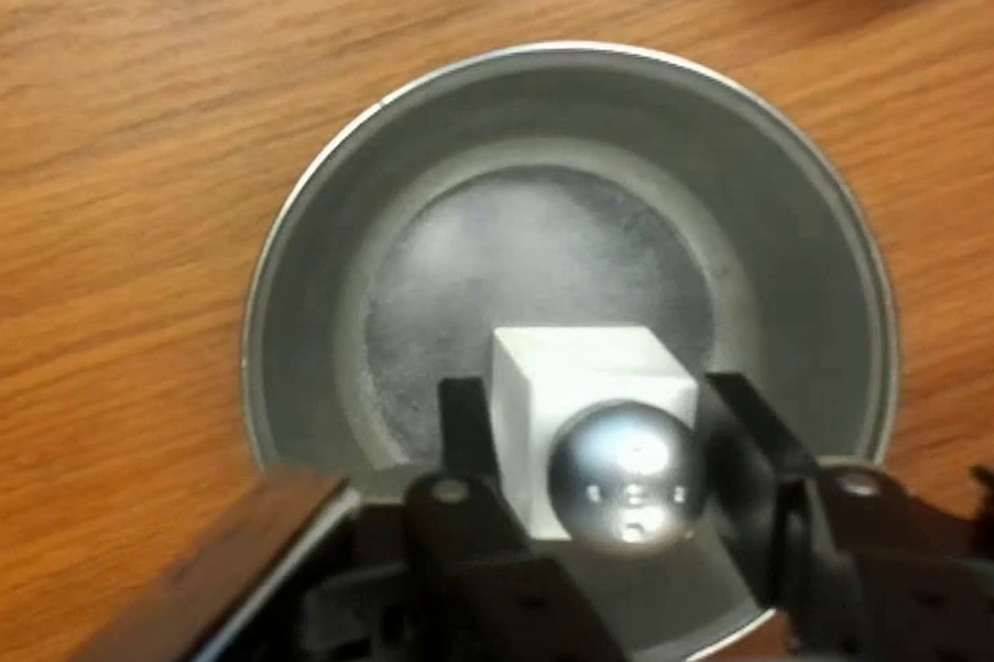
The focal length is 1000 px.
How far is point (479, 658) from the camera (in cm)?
9.3
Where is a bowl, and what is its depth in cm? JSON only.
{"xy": [296, 389], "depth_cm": 19.5}
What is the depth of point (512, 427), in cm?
17.6
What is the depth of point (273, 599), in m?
0.103
